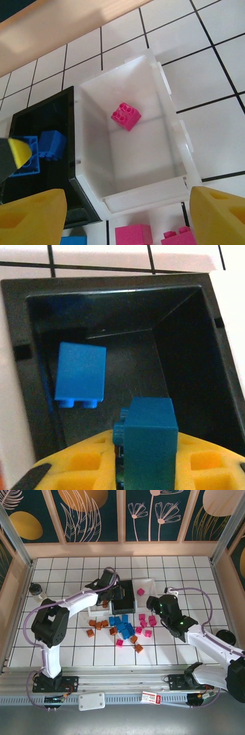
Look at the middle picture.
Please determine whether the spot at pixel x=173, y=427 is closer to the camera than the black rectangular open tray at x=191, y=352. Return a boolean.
True
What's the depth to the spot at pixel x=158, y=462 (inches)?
2.6 in, roughly.
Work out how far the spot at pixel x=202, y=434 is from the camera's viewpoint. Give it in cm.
14.9 cm from the camera.
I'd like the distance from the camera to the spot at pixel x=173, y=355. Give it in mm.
Its depth is about 173 mm.
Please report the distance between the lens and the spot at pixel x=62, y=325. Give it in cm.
It's about 13.5 cm away.
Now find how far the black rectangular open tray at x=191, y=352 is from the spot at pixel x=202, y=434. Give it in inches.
They're about 2.5 in apart.
